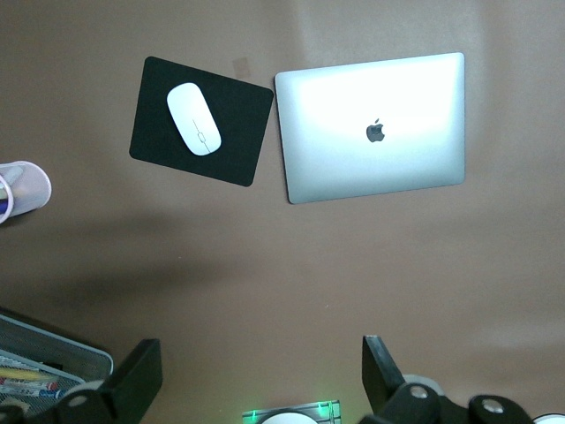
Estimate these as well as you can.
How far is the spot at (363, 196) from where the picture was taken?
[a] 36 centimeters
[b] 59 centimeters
[b] 59 centimeters
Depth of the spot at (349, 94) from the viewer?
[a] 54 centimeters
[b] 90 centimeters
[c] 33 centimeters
[a] 54 centimeters
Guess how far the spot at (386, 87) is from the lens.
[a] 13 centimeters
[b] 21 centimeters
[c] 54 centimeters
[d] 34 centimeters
[c] 54 centimeters
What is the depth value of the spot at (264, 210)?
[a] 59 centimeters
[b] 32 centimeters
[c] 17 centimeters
[a] 59 centimeters
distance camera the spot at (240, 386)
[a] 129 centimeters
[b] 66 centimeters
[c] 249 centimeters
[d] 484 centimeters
[b] 66 centimeters
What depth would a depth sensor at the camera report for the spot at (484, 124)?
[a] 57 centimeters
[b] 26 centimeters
[a] 57 centimeters
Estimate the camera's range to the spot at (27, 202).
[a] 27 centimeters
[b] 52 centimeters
[b] 52 centimeters
